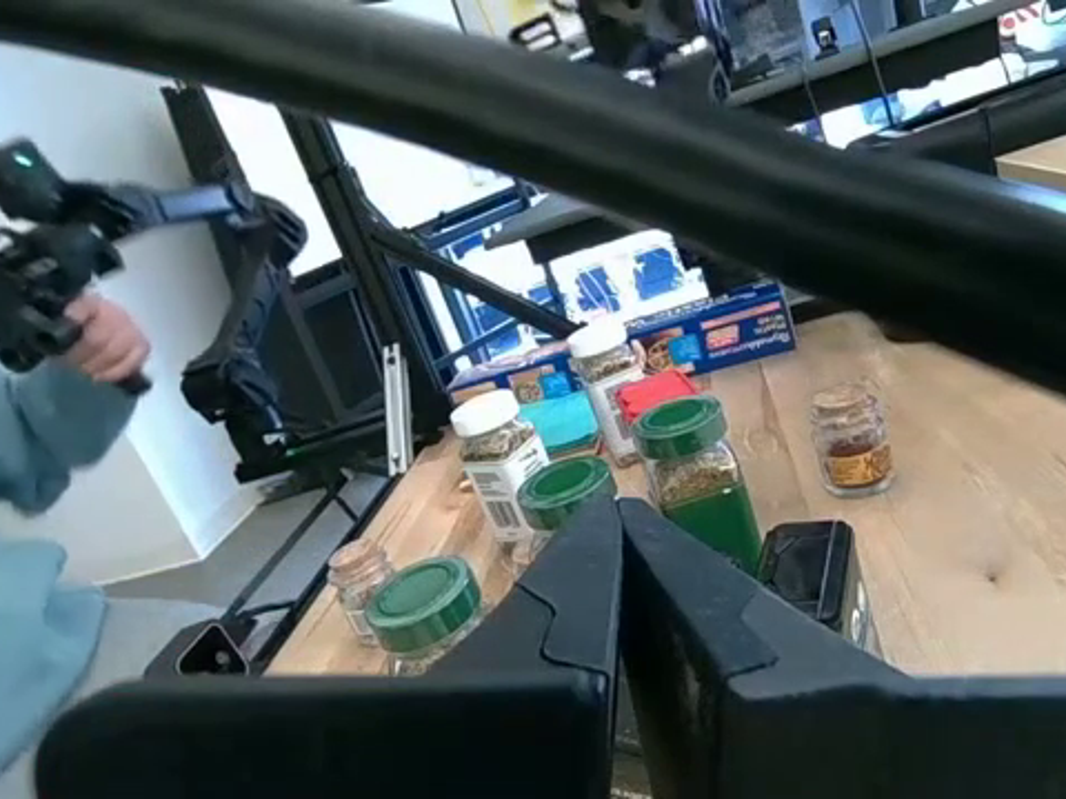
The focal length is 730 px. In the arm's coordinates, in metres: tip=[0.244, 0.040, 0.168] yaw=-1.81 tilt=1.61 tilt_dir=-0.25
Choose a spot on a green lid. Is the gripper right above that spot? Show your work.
Green lid: at (425, 602)
Spot straight below the gripper: below the picture
Gap right in the picture ≈ -0.090 m
Gap up in the picture ≈ 0.143 m
Picture right, in the arm's axes = (cos(yaw), sin(yaw)) = (cos(-1.81), sin(-1.81)) = (-0.237, -0.972)
Picture up, in the arm's axes = (-sin(yaw), cos(yaw)) = (0.972, -0.237)
Move = gap right × picture right + gap up × picture up = -0.090 × (-0.237, -0.972) + 0.143 × (0.972, -0.237) = (0.160, 0.054) m
Goal = tip + move = (0.244, 0.040) + (0.160, 0.054) = (0.404, 0.094) m
Length of the move = √(0.160² + 0.054²) = 0.169 m
Lined up (within 0.02 m)? 0.169 ≥ 0.02, so no
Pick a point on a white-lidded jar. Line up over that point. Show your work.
White-lidded jar: at (503, 451)
Spot straight below the gripper: below the picture
Gap right in the picture ≈ -0.084 m
Gap up in the picture ≈ 0.367 m
Picture right, in the arm's axes = (cos(yaw), sin(yaw)) = (cos(-1.81), sin(-1.81)) = (-0.237, -0.972)
Picture up, in the arm's axes = (-sin(yaw), cos(yaw)) = (0.972, -0.237)
Move = gap right × picture right + gap up × picture up = -0.084 × (-0.237, -0.972) + 0.367 × (0.972, -0.237) = (0.377, -0.005) m
Goal = tip + move = (0.244, 0.040) + (0.377, -0.005) = (0.621, 0.035) m
Length of the move = √(0.377² + (-0.005)²) = 0.377 m
Already lined up (within 0.02 m)? 0.377 ≥ 0.02, so no
